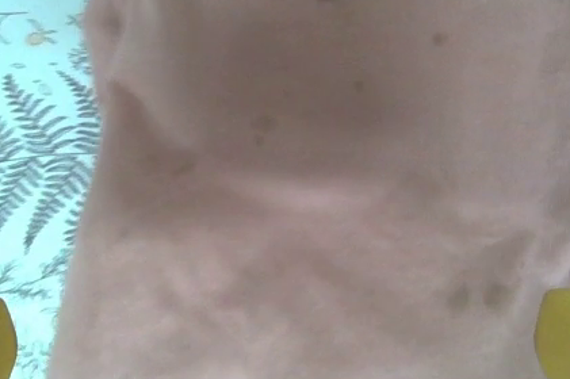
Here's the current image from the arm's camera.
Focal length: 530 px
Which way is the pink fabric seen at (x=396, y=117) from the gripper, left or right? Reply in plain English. Right, no doubt.
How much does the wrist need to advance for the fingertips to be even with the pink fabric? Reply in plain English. About 9.7 cm along the axis.
